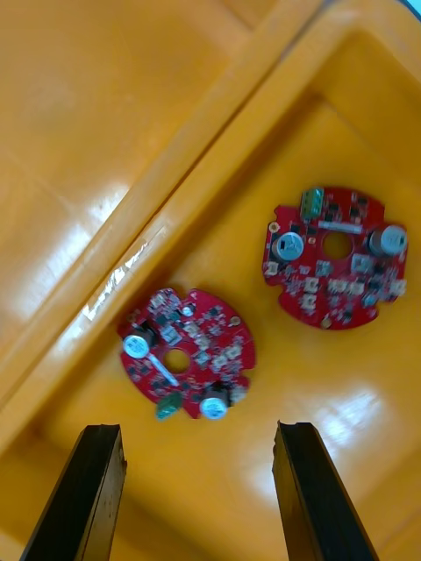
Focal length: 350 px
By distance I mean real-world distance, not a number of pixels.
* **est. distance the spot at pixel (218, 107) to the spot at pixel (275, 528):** 298 millimetres.
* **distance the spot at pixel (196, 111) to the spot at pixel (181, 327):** 129 millimetres.
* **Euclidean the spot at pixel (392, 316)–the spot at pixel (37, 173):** 254 millimetres.
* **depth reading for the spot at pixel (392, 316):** 234 millimetres.
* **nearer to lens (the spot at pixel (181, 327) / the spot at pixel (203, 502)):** The spot at pixel (181, 327).
